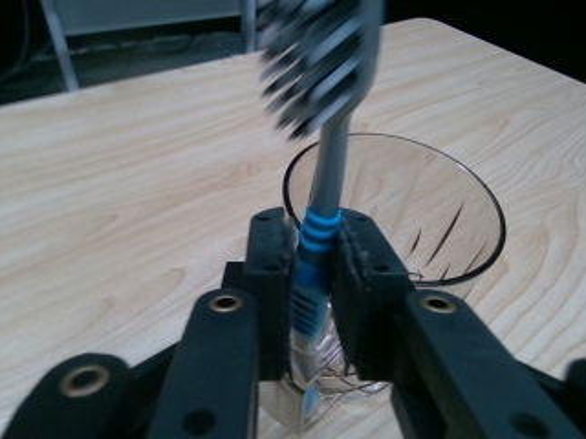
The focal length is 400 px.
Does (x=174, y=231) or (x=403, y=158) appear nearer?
(x=403, y=158)

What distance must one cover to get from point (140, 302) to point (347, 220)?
15.6cm

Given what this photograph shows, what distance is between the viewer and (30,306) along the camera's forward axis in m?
0.202

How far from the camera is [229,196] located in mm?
280

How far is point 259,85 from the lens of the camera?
400mm

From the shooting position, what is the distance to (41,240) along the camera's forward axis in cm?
23.3

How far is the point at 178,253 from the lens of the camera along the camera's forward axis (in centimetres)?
24.0

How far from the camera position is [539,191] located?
1.062ft

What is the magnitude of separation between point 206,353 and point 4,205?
0.261 metres

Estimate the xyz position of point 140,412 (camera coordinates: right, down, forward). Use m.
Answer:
(-0.023, 0.030, 0.059)

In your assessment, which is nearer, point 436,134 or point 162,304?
point 162,304

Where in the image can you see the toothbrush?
(319, 63)

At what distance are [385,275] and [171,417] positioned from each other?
4.5 cm

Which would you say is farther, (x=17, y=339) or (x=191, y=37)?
(x=191, y=37)

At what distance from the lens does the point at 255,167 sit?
30.6 cm

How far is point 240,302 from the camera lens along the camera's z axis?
72 millimetres

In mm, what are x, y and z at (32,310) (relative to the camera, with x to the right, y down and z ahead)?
(-138, 48, 201)

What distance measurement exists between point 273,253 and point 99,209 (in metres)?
0.211
